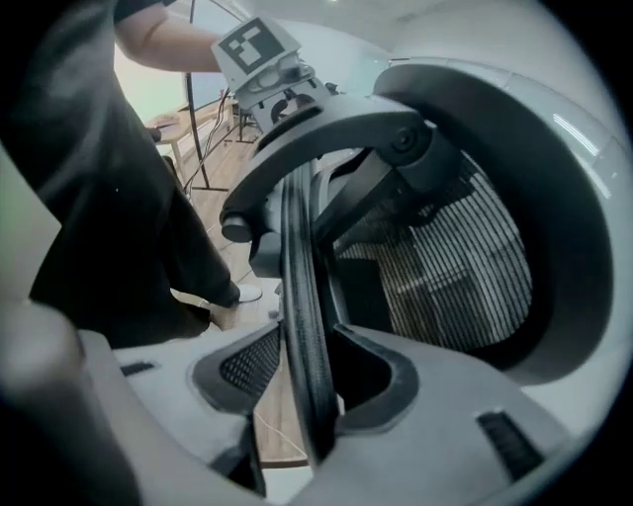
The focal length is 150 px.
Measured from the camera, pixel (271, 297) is 102 cm away.
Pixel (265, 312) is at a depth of 96 cm.
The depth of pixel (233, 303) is 92 cm.
